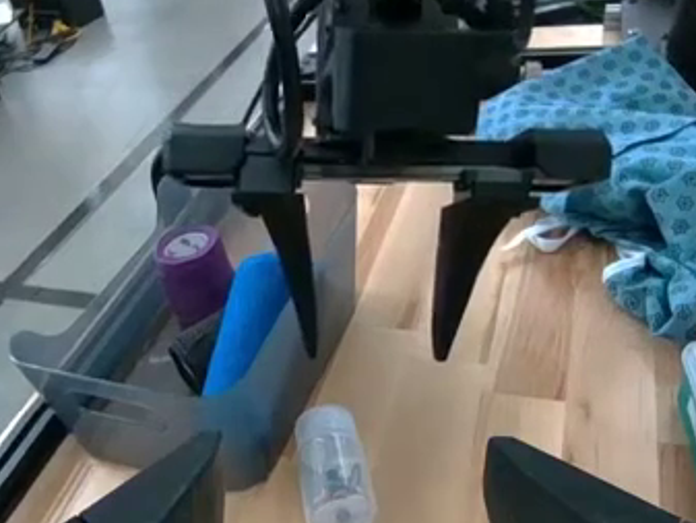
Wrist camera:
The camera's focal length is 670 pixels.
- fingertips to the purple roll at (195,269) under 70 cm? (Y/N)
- Y
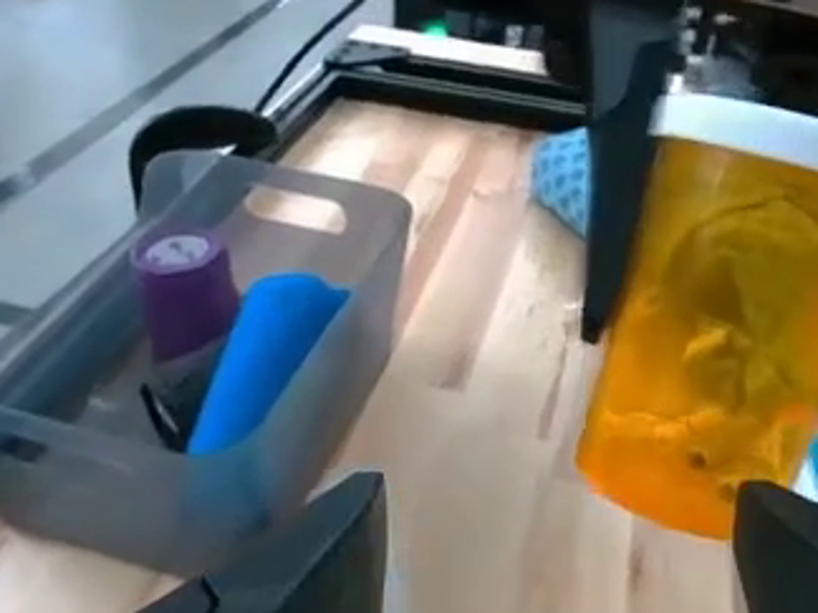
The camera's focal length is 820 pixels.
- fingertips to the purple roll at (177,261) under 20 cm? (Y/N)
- N
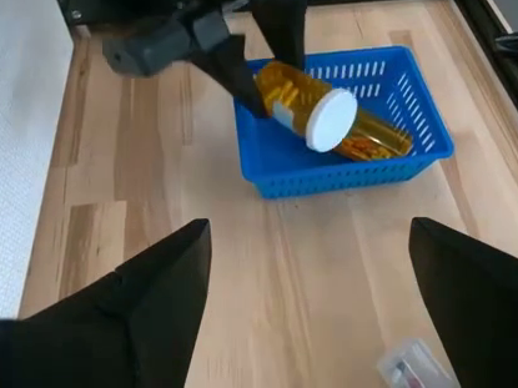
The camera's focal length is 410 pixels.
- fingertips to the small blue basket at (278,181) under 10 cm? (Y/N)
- N
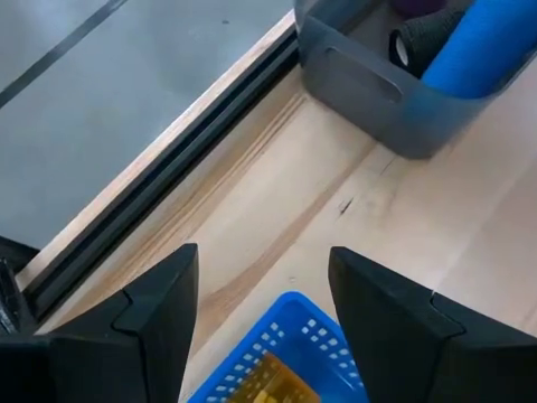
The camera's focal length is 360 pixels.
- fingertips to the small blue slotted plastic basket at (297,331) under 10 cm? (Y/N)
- N
